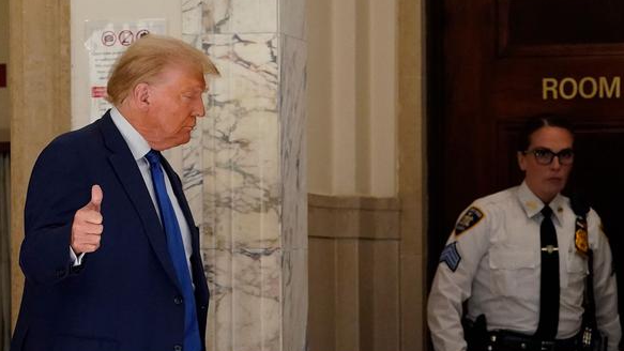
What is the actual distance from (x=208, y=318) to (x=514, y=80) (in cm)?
298

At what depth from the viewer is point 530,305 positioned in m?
6.98

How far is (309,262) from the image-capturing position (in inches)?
310

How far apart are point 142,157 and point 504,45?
13.3 feet

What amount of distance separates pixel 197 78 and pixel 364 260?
3.57 m

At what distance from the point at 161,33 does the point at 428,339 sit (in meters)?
2.91

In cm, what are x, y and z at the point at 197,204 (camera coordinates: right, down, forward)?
(-42, 11, 618)

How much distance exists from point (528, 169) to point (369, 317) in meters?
1.58

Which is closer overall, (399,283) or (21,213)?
(21,213)

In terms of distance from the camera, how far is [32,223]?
4583mm

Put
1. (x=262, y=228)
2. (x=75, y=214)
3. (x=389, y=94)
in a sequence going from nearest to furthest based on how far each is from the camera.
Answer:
(x=75, y=214), (x=262, y=228), (x=389, y=94)

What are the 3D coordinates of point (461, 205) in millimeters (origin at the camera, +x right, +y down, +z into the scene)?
(765, 156, 8658)

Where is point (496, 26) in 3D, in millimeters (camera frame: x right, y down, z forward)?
(930, -754, 8569)

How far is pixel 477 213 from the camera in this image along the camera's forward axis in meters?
7.12

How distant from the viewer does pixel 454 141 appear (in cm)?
869

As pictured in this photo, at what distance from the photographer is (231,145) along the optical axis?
6.14 metres

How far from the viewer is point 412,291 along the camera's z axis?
27.6 ft

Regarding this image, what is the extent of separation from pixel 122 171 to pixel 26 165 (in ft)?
6.27

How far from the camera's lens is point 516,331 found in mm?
6949

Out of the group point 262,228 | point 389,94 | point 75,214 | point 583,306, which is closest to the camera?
point 75,214

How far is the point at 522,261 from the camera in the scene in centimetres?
702

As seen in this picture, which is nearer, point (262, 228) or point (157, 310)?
point (157, 310)

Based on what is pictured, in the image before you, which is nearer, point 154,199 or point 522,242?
point 154,199
